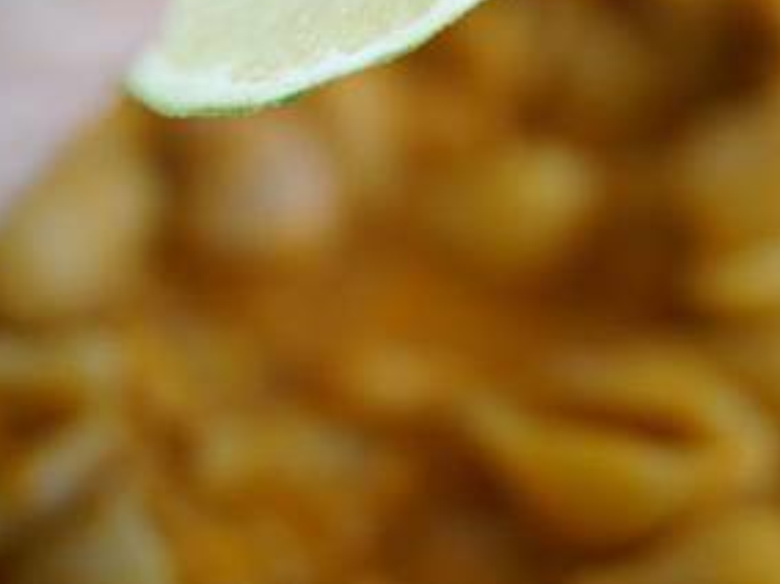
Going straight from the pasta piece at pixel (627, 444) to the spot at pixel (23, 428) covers 6.5 cm.
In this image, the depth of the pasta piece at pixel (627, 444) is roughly 36.8 cm.
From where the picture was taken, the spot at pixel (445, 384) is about 38.0 cm away.
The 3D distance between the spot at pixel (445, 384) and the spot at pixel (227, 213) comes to 3.2 cm.
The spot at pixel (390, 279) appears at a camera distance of 39.2 cm.
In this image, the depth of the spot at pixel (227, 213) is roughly 38.5 cm.
